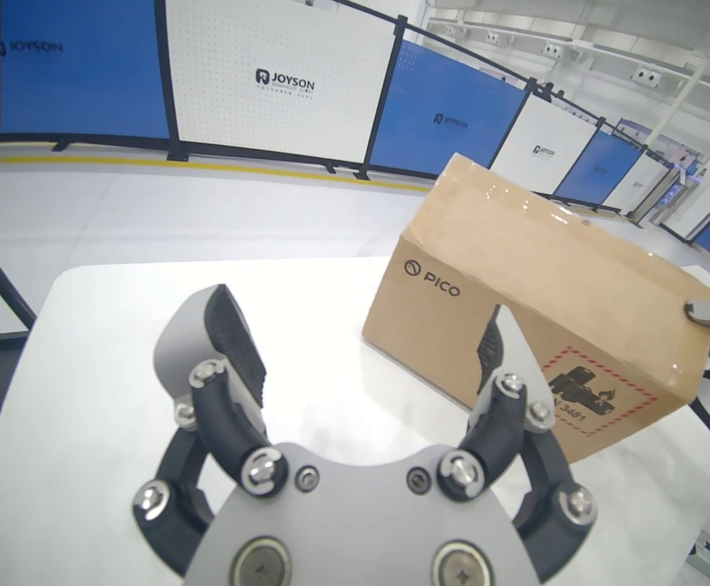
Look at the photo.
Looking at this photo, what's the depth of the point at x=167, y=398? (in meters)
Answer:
0.266 meters.
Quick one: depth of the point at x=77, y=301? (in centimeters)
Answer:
30.8 centimeters.
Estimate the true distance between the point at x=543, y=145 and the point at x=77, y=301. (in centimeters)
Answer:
372.9 centimeters.
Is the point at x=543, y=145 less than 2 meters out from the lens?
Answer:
Nope.
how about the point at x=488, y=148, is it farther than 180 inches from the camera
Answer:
Nope.
